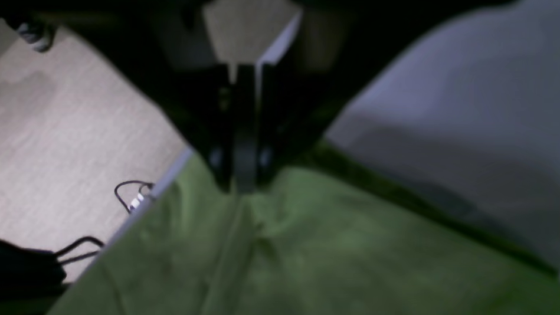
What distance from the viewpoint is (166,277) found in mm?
149

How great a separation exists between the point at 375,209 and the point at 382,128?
0.127ft

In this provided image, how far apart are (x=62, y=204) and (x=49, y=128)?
0.326 meters

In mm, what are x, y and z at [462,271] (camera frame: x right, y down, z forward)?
(68, 43, 130)

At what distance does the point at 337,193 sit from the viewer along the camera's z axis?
0.472ft

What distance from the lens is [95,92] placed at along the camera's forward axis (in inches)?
44.21

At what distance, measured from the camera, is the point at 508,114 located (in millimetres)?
142

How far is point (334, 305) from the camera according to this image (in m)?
0.137

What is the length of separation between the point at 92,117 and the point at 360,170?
3.937ft

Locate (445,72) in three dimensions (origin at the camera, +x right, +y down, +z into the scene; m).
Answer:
(0.077, -0.040, 0.154)

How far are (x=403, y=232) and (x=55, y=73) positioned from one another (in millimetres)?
1485

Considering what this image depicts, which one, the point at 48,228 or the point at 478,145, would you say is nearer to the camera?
the point at 478,145

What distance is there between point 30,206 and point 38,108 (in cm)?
39.7

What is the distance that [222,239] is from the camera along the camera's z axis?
0.150m

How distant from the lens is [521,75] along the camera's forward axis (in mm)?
146

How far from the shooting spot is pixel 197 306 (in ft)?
0.470

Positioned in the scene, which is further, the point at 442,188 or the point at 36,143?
the point at 36,143

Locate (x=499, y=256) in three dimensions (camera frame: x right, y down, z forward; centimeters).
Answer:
(8.0, 3.6, 12.8)

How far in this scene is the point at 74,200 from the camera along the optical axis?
0.982 m

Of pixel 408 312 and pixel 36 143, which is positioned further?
pixel 36 143

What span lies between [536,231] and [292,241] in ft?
0.297
